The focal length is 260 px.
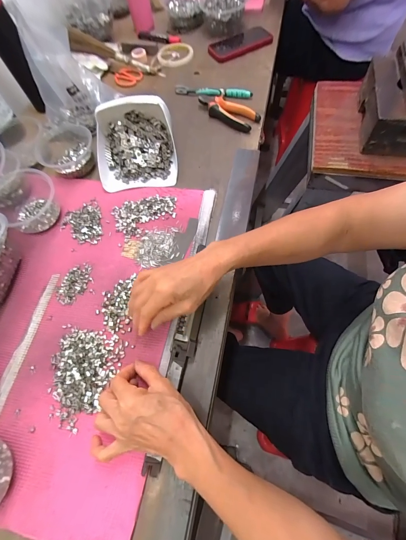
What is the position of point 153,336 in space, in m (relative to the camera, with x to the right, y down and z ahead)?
(-0.072, 0.098, 0.381)

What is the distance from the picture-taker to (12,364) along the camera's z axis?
1.260ft

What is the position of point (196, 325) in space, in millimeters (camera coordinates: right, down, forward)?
(-10, 80, 378)

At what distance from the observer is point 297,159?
868 mm

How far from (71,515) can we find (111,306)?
0.818 feet

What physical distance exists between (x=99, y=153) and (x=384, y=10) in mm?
1002

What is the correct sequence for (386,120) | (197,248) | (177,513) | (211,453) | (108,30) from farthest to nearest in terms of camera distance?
(108,30) → (386,120) → (197,248) → (177,513) → (211,453)

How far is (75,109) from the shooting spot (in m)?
0.554

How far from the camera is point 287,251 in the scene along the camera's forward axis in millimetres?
358

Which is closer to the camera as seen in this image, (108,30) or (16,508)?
(16,508)

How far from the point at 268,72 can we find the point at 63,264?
0.658 meters

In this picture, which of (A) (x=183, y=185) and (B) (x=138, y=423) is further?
(A) (x=183, y=185)

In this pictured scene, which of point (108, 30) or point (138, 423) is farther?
point (108, 30)

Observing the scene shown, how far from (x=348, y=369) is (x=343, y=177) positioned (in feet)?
1.295

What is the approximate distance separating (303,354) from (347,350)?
0.169 metres

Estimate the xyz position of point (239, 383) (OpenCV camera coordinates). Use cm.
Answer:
(7.6, 24.0, 55.0)

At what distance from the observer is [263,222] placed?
50.56 inches

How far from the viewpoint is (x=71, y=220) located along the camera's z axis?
1.576ft

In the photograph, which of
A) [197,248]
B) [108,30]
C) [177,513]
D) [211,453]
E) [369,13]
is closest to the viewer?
[211,453]

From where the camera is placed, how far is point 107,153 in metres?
0.530

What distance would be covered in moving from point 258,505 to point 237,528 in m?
0.030

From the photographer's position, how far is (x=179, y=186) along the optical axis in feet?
1.657

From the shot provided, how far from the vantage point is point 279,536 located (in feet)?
0.804
